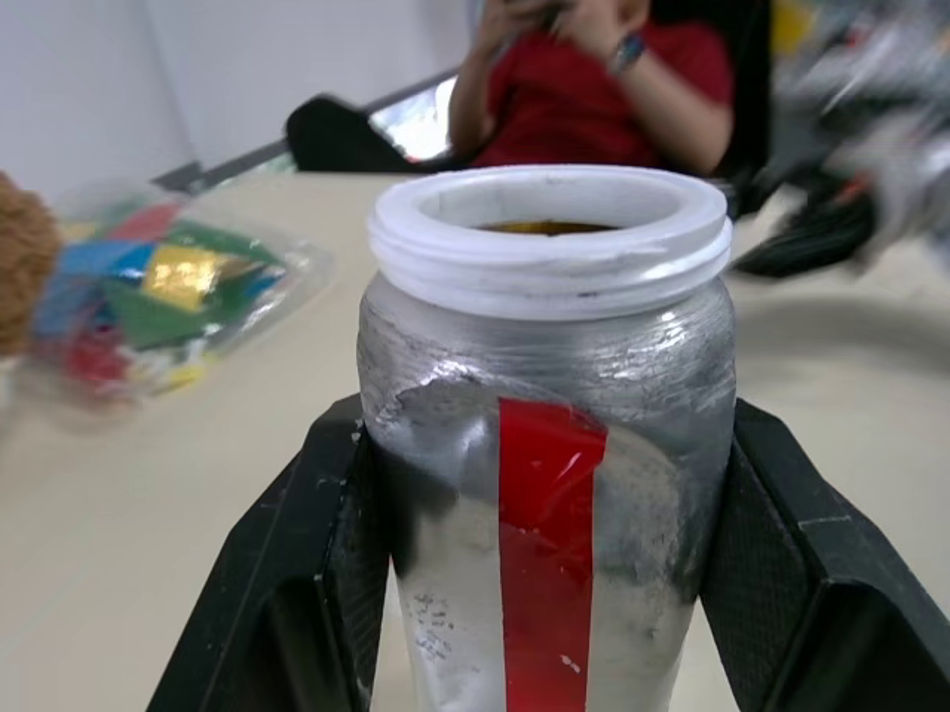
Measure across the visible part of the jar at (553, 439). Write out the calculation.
Actual span: about 4.3 cm
Endpoints: (373, 439), (731, 439)
Apparent span = 731 - 373 = 358 px
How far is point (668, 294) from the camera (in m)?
0.060
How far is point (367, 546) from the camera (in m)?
0.073
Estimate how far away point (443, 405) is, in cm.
6.5
